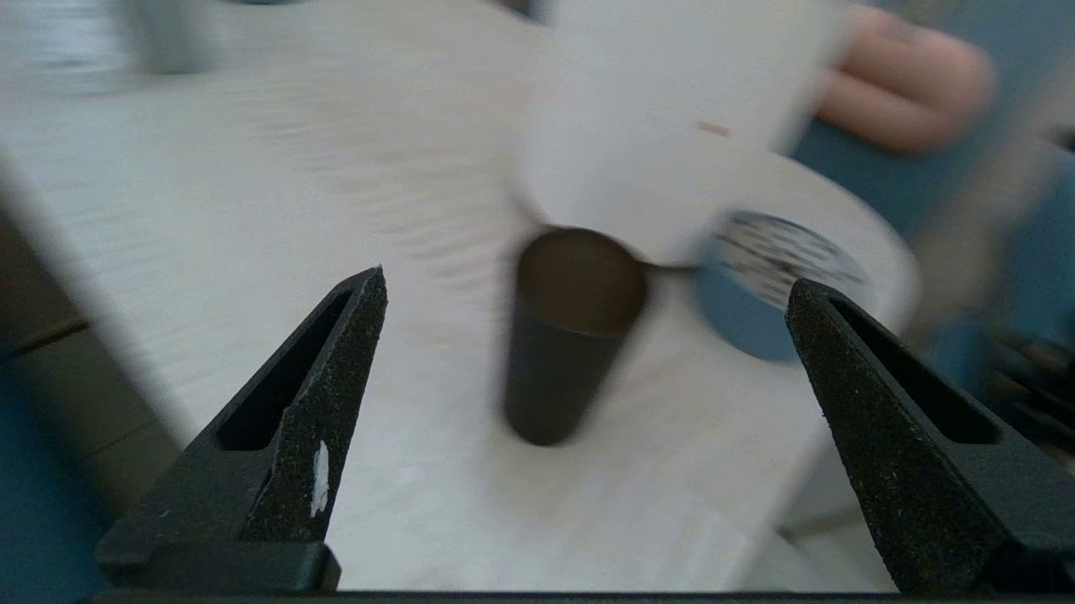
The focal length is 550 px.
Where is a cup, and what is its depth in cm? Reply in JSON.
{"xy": [563, 336], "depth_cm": 25.6}
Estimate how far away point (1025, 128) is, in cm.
101.2
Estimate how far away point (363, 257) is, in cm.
44.7
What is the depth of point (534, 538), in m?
0.299
